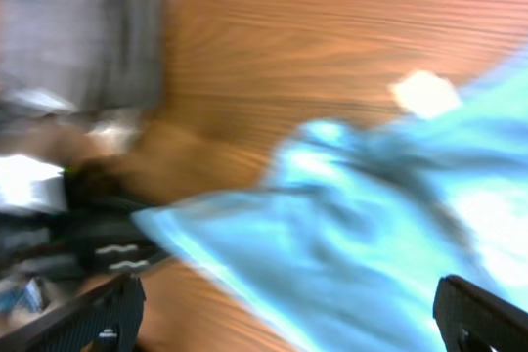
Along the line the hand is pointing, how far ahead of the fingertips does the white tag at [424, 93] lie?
The white tag at [424, 93] is 16.5 cm ahead.
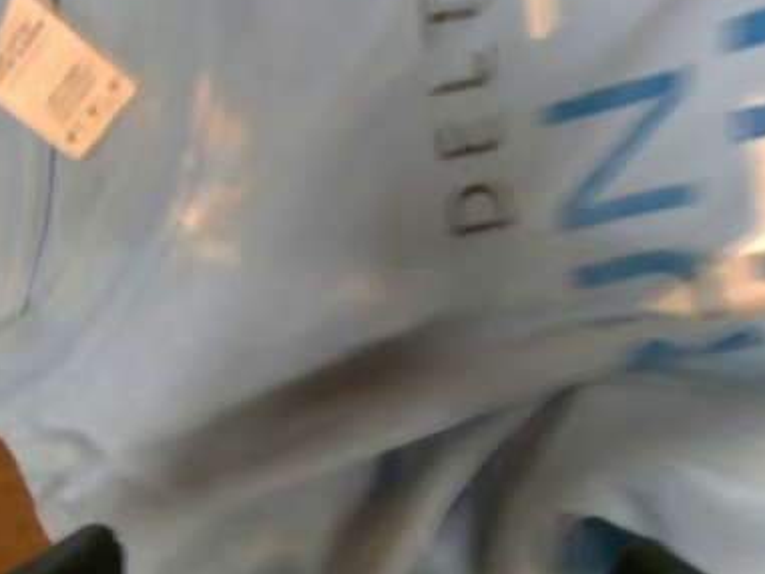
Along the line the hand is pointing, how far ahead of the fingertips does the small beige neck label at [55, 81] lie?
The small beige neck label at [55, 81] is 10.4 cm ahead.
